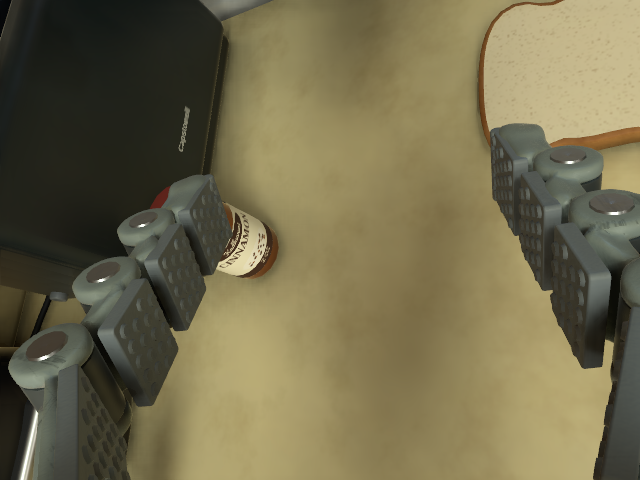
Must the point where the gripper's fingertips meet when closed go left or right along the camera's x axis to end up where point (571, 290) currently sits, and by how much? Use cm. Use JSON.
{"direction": "right", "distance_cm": 3.7}

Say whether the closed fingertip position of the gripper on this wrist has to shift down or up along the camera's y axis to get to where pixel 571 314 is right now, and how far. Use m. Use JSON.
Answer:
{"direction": "down", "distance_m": 0.024}

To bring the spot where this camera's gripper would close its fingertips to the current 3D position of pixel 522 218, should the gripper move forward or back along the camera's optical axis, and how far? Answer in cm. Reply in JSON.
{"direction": "back", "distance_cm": 2.2}

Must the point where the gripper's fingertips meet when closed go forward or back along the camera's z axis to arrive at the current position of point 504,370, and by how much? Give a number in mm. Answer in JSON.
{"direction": "forward", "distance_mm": 135}

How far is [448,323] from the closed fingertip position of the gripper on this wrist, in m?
0.18

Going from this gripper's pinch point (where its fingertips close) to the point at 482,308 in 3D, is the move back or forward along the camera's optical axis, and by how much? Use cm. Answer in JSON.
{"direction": "forward", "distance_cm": 15.1}

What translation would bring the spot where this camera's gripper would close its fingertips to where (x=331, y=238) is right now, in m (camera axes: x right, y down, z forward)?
(-0.001, 0.009, 0.220)

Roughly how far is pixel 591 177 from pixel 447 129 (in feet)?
0.78

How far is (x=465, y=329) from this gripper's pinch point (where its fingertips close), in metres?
0.18

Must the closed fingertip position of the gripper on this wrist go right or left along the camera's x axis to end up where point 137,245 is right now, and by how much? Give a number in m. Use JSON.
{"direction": "left", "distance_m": 0.055}

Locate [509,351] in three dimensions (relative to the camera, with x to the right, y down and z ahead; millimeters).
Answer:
(103, 61, 286)

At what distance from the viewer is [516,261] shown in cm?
29.8

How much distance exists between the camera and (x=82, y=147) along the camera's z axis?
339mm

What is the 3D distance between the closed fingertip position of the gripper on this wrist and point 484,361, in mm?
181

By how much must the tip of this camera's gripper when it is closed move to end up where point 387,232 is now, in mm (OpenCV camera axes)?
(36, 5, 198)

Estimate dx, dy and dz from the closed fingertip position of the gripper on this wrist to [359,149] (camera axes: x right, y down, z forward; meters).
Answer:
(0.020, -0.056, 0.230)

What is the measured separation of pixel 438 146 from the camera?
1.134 ft

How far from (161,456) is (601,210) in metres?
0.38

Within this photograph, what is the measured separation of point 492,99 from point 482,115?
0.01 meters

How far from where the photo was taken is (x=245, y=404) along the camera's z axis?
36.6 centimetres
